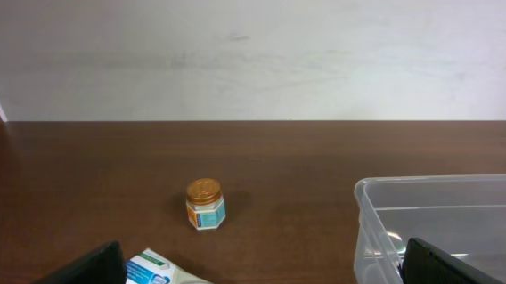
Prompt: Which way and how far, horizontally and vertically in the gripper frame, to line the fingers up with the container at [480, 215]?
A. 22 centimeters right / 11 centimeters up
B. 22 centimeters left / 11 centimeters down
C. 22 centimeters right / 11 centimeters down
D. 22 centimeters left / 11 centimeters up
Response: C

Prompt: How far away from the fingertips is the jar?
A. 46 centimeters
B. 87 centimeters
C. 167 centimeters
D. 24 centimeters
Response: D

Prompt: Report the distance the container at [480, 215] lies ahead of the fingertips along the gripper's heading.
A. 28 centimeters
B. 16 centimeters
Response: B

